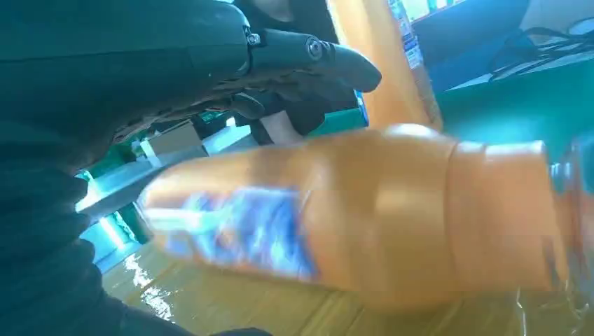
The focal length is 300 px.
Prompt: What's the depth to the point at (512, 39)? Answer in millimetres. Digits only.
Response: 528

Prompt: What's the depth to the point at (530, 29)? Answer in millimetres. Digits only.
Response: 544

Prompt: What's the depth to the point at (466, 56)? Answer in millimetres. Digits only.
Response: 541

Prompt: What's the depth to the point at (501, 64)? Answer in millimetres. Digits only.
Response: 527

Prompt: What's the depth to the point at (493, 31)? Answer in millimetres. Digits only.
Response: 531

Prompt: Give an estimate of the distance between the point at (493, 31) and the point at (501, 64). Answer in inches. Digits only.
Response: 2.4

